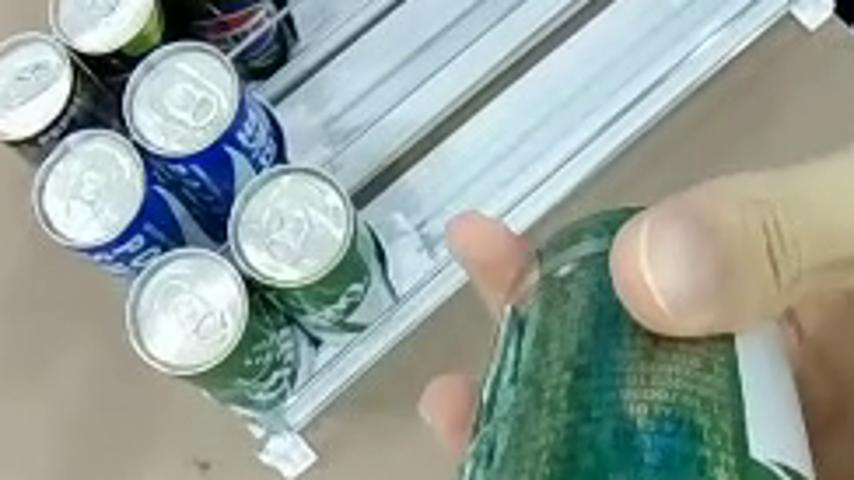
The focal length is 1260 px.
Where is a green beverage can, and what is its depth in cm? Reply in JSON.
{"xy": [306, 247], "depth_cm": 49.6}
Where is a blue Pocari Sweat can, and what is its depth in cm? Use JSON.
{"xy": [204, 127], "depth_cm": 50.6}
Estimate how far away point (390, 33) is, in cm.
66.1
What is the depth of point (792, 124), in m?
0.656
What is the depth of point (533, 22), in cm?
66.3
